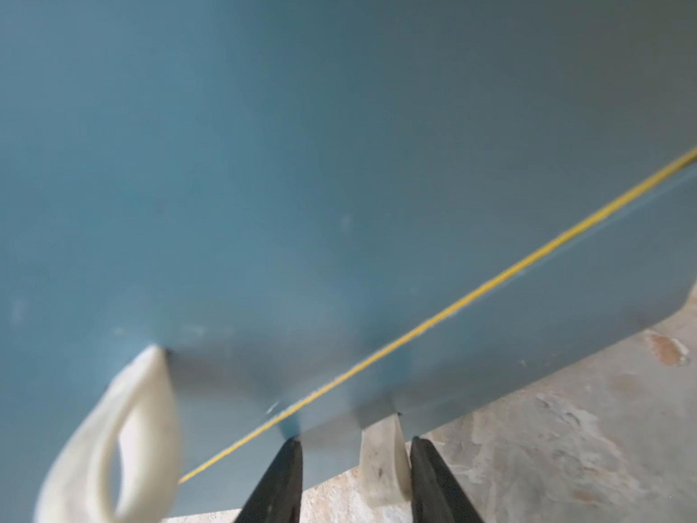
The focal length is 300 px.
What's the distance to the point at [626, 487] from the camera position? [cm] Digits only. 8.4
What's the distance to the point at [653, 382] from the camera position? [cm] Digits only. 8.9
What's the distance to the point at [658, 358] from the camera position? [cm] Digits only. 9.1
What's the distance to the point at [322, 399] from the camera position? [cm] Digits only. 7.2
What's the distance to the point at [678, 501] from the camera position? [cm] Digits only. 7.7
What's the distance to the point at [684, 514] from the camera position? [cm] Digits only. 7.6
